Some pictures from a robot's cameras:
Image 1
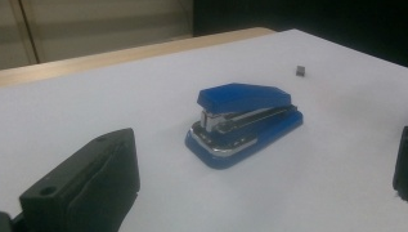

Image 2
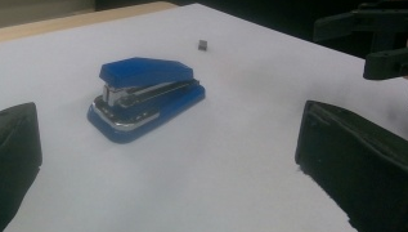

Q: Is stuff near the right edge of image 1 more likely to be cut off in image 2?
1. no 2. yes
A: 1
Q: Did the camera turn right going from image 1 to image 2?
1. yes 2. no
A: 1
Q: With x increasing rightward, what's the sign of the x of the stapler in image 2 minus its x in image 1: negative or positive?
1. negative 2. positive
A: 1
